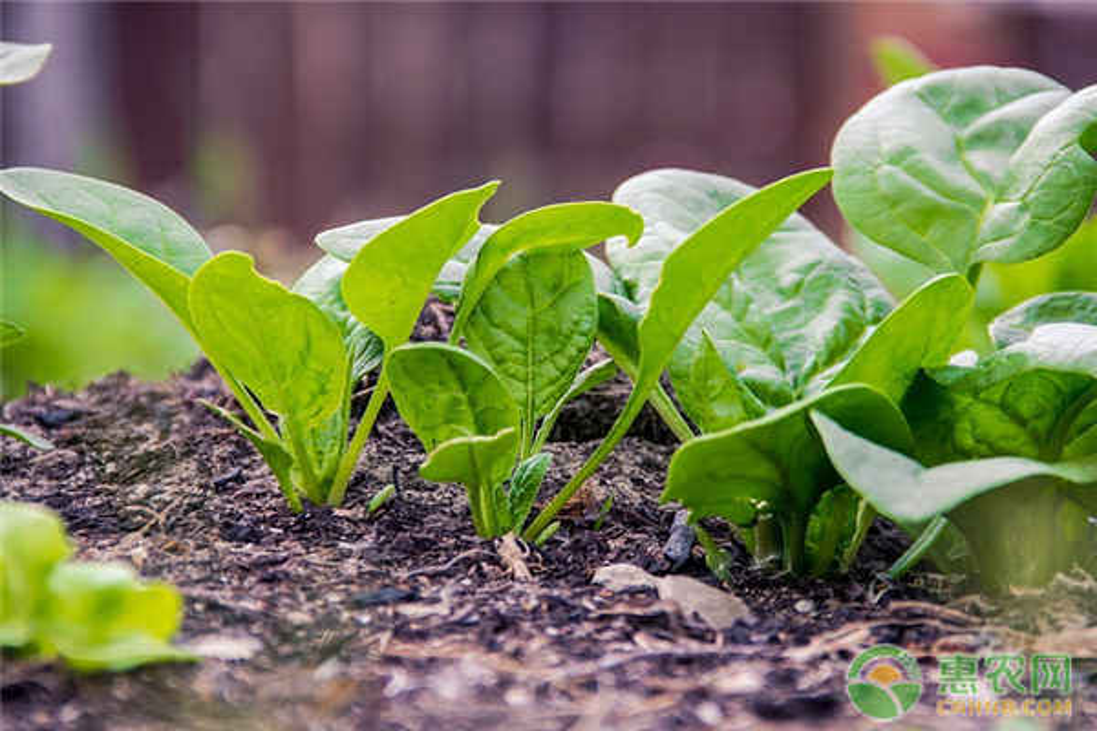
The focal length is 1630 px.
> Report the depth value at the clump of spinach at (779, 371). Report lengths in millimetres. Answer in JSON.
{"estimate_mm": 542}
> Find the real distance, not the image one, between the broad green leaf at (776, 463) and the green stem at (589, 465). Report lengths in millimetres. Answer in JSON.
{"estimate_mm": 66}
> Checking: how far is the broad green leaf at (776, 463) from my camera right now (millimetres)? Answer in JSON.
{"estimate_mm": 488}
